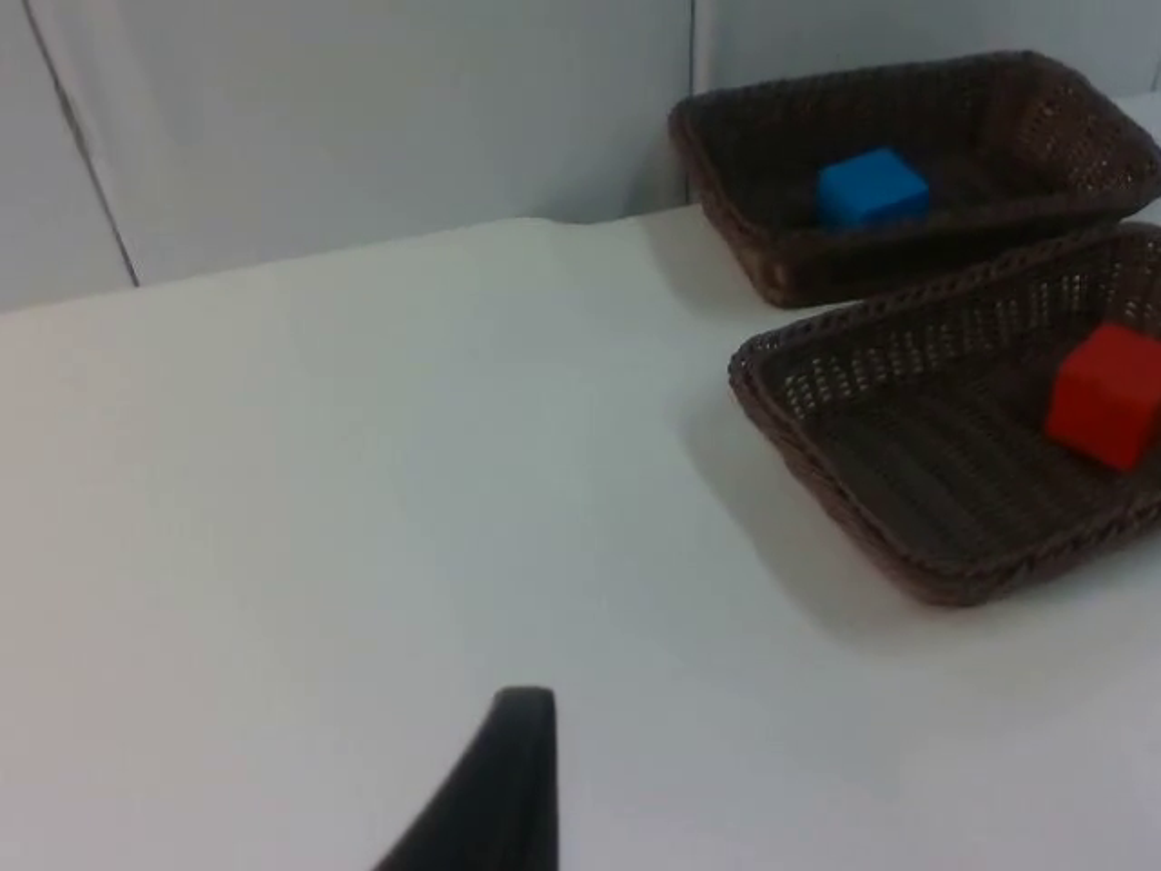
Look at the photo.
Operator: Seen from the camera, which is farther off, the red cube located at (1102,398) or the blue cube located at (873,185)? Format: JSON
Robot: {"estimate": "blue cube"}
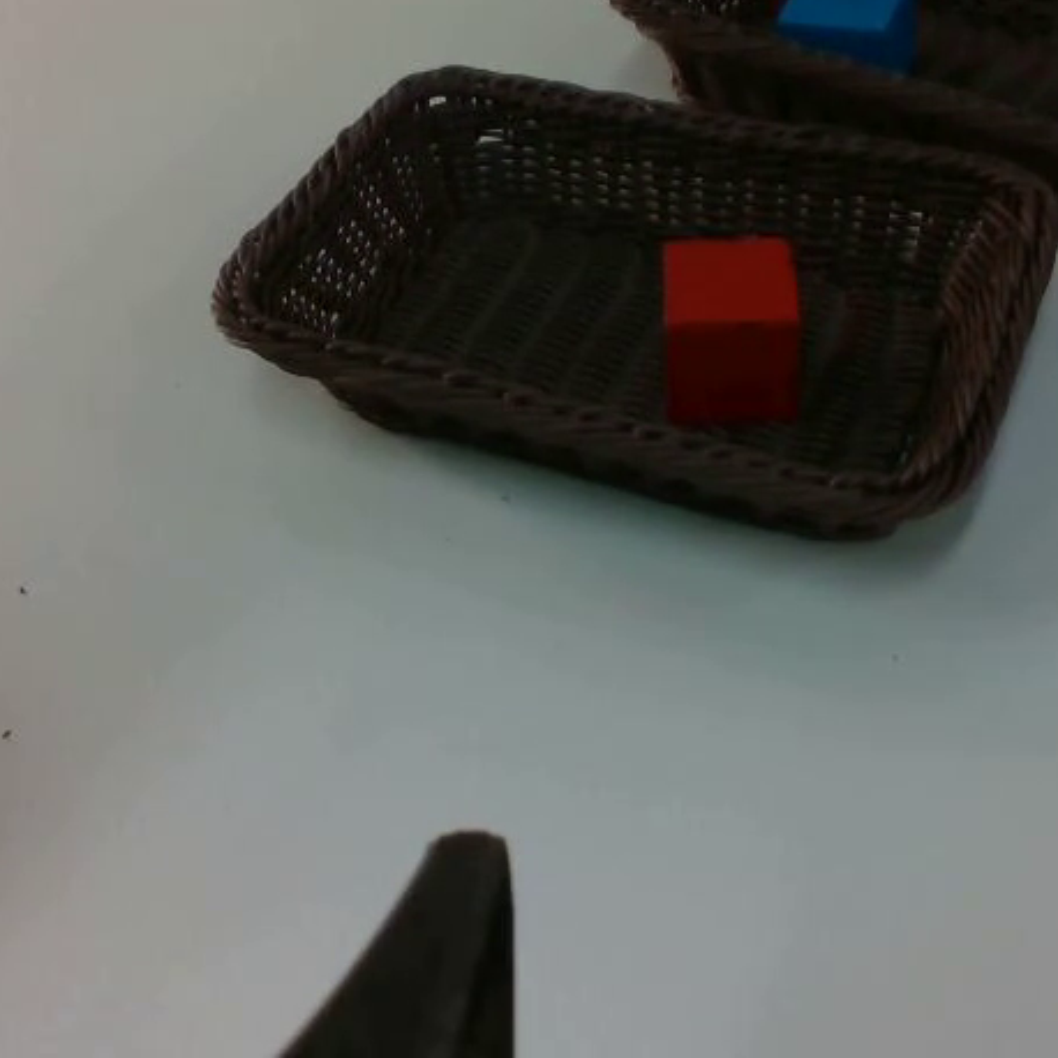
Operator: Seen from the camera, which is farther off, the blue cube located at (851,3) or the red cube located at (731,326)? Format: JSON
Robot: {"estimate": "blue cube"}
